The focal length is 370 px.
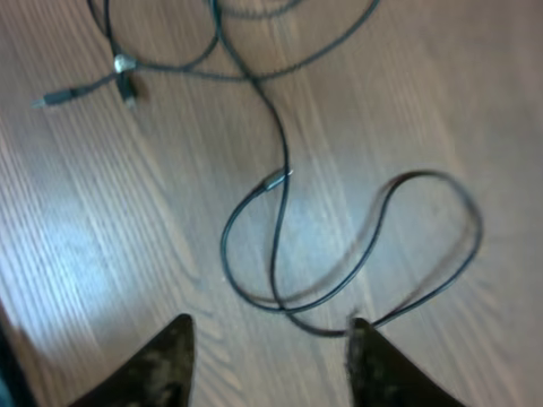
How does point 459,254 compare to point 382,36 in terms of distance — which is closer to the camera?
point 382,36

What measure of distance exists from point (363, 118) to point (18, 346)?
0.41 metres

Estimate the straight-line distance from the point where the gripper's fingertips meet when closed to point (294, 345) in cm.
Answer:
30.9

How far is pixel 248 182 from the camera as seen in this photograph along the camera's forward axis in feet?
1.17

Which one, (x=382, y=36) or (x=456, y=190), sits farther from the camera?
(x=456, y=190)

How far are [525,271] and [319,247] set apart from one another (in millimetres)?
221

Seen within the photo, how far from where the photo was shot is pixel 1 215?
13.81 inches

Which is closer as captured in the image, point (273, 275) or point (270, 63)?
point (270, 63)

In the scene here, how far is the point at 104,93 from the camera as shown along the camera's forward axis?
339mm

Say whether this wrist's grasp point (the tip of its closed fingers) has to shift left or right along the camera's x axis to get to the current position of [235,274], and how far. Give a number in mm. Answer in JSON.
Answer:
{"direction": "left", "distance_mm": 36}

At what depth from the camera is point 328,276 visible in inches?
14.64

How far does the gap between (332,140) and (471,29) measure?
0.17m

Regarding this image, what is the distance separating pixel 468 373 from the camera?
393 mm

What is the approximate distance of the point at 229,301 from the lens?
37.2 cm

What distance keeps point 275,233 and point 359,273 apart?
9.5 centimetres

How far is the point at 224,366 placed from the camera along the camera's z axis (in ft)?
1.25

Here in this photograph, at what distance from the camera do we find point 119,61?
13.10 inches

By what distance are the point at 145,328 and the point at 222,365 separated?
0.09 meters

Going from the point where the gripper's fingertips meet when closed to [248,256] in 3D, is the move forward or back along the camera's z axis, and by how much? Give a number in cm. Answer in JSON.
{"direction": "forward", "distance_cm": 27.1}

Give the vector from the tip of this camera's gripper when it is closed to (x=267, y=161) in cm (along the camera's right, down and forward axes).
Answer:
(-0.4, -7.5, 25.9)

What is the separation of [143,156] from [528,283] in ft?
1.36

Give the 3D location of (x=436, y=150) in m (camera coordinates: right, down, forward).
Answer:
(0.162, -0.052, 0.359)

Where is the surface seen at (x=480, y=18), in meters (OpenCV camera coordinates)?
(0.198, -0.175, 0.343)

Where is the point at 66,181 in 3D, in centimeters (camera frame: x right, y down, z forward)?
(-19.5, -2.1, 34.9)

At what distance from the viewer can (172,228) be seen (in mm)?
359
